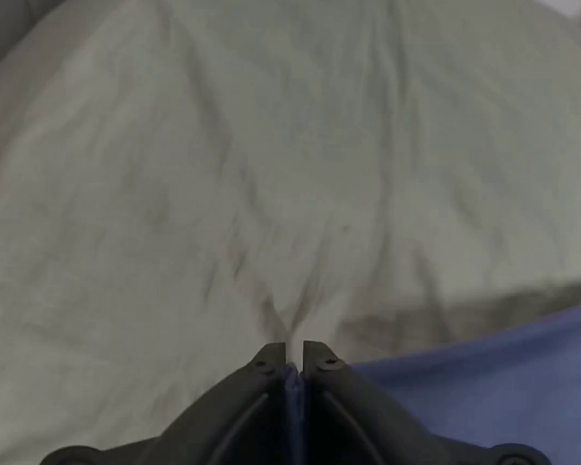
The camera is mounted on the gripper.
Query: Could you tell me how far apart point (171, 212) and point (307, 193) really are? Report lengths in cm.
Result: About 8.9 centimeters.
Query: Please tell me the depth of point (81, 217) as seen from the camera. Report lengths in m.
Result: I'd say 0.184 meters.
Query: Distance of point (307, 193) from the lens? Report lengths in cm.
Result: 19.8 centimeters or so.
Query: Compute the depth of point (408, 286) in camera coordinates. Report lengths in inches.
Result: Roughly 7.0 inches from the viewpoint.
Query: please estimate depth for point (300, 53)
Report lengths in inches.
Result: 10.3 inches or so.
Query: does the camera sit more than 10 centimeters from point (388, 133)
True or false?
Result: true
